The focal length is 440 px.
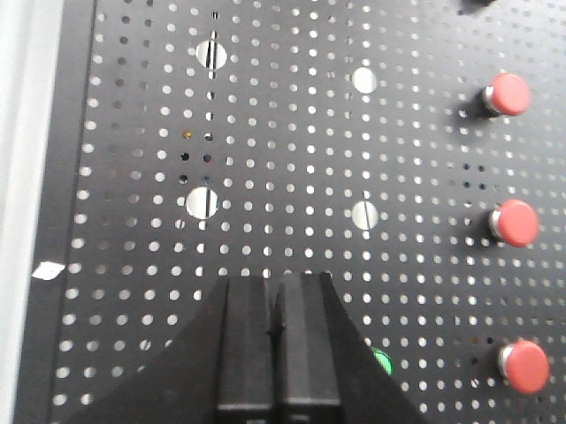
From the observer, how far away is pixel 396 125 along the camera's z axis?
359 millimetres

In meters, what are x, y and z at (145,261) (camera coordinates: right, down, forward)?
(-0.084, 0.046, 0.288)

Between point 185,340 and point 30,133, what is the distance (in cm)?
24.6

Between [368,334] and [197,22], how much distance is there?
26.4cm

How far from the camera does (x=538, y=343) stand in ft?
1.21

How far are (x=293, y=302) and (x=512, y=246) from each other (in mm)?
340

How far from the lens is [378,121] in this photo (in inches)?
14.01

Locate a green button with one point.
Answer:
(382, 360)

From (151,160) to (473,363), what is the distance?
0.29 metres

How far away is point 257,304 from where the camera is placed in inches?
3.80

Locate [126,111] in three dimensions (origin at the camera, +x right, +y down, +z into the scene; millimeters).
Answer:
(-102, -56, 303)

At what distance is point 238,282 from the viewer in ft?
0.34

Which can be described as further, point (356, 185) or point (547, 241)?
point (547, 241)

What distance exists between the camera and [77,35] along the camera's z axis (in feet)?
0.98

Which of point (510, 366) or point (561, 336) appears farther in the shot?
point (561, 336)

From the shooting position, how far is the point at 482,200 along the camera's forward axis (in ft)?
1.22

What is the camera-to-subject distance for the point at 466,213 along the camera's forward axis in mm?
365

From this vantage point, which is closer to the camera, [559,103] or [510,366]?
[510,366]
